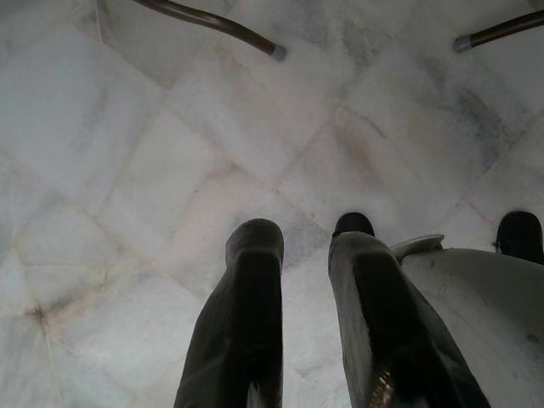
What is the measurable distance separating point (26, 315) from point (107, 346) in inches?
7.24

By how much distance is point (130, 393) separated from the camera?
2.263 feet

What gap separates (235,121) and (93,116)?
288mm

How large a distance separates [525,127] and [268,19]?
1.659ft

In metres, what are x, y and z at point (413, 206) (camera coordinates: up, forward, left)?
(-0.008, 0.625, -0.251)

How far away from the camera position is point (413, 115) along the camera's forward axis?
624 mm

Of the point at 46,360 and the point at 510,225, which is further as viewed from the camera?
the point at 46,360

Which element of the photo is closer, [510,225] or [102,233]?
[510,225]

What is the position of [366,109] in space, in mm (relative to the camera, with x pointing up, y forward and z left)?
(171, 631, -168)

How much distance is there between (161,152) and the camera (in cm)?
66.8

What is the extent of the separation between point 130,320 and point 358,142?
1.845 feet

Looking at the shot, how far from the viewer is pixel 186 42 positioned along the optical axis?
659 millimetres

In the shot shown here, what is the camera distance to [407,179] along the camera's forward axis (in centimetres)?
62.5

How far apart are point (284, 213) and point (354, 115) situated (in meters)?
0.223

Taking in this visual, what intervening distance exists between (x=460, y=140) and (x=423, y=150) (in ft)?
0.217

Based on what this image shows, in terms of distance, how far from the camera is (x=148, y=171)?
67.2 cm

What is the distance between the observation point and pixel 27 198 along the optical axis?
69.9 cm

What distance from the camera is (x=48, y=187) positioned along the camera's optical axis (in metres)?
0.694

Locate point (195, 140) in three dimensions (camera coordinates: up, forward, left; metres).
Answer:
(0.119, 0.661, 0.153)

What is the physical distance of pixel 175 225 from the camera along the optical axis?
0.669 m
